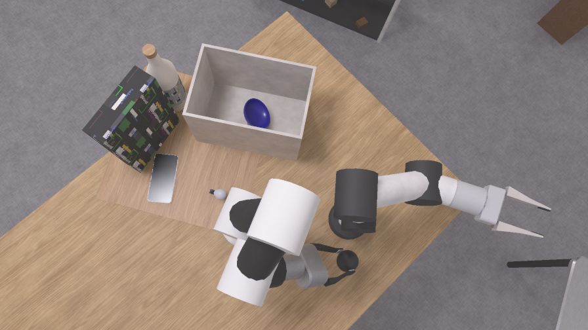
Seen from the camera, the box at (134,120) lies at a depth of 1.023 m.
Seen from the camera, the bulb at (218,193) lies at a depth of 1.203 m.
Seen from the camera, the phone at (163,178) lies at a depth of 1.228 m.
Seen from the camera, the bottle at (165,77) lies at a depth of 1.094 m.
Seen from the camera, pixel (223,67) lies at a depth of 1.199 m.
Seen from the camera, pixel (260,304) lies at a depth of 0.861 m.
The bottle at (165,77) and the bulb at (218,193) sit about 0.342 m from each other.
